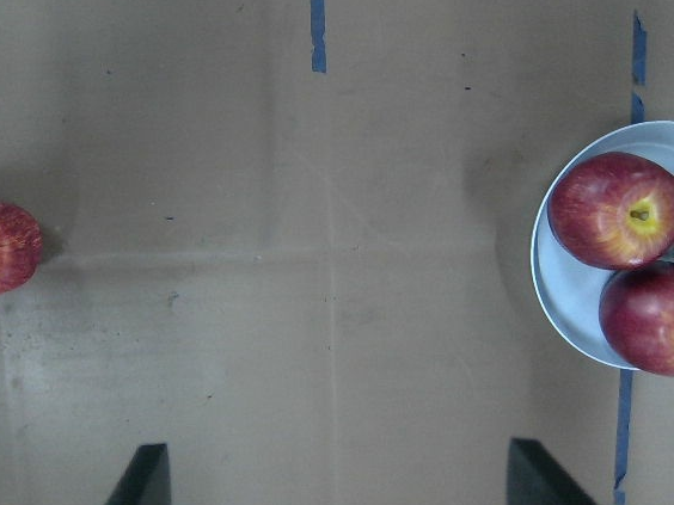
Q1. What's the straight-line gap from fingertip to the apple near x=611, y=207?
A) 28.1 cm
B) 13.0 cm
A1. A

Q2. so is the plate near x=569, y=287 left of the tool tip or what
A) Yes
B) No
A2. B

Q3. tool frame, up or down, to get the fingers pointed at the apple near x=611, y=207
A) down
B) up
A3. B

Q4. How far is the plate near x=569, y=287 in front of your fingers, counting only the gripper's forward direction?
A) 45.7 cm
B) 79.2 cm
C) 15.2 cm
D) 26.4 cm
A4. D

